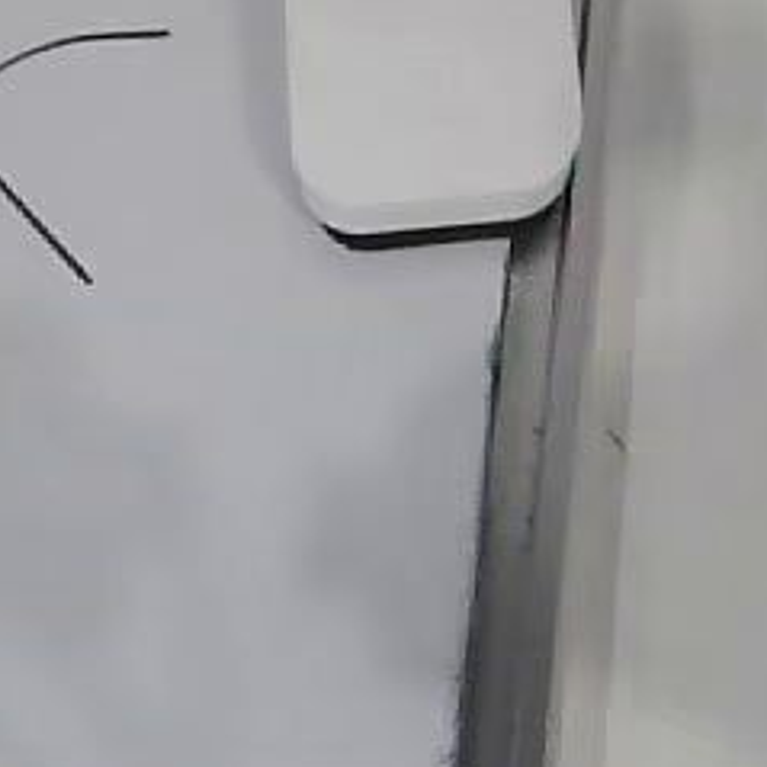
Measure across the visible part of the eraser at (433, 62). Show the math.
True size ~ 6.2 cm
Edge pixels: (287, 62), (576, 62)
Size in the image = 576 - 287 = 289 px
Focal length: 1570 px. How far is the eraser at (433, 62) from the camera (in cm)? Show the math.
Depth = focal length * true size / size in the image = 1570 * 6.2 / 289 = 33.7 cm
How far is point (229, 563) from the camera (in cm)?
33.1
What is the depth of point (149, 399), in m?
0.348
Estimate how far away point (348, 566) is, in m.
0.328
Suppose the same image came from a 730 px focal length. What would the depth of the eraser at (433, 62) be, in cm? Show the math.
Depth = focal length * true size / size in the image = 730 * 6.2 / 289 = 15.7 cm
